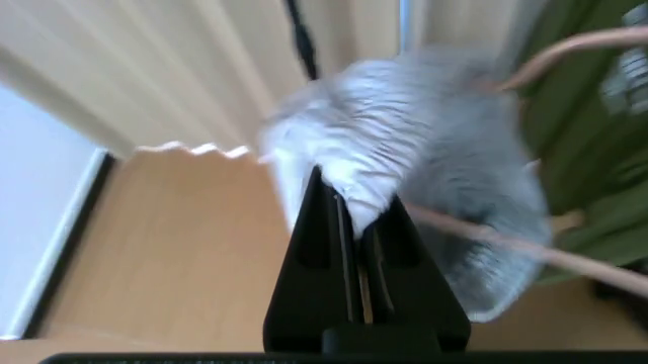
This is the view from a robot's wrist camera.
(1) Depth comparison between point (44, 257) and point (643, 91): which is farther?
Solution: Of point (44, 257) and point (643, 91), the one farther from the camera is point (44, 257).
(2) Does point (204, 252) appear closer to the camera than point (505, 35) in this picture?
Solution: No.
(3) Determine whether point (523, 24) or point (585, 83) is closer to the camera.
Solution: Checking point (523, 24) against point (585, 83), the one with less depth is point (585, 83).
